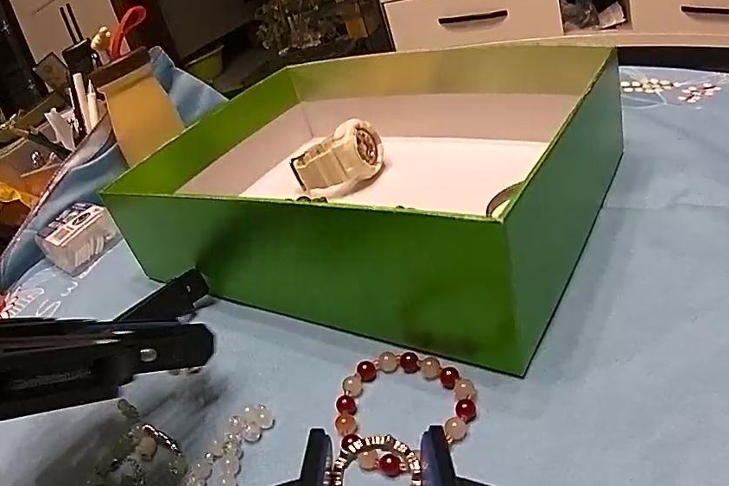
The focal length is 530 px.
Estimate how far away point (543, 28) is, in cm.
154.1
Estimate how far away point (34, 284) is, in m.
0.404
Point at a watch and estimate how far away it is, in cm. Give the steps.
Position in the image: (352, 154)
Endpoints: (297, 181), (380, 139)
Apparent size = √((380 − 297)² + (181 − 139)²) = 93 px
Real size ≈ 6.6 cm
Depth = focal length × real size ÷ apparent size = 530 × 6.6 ÷ 93 = 37.6 cm
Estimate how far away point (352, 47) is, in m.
1.714
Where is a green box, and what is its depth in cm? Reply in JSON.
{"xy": [463, 287], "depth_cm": 18.7}
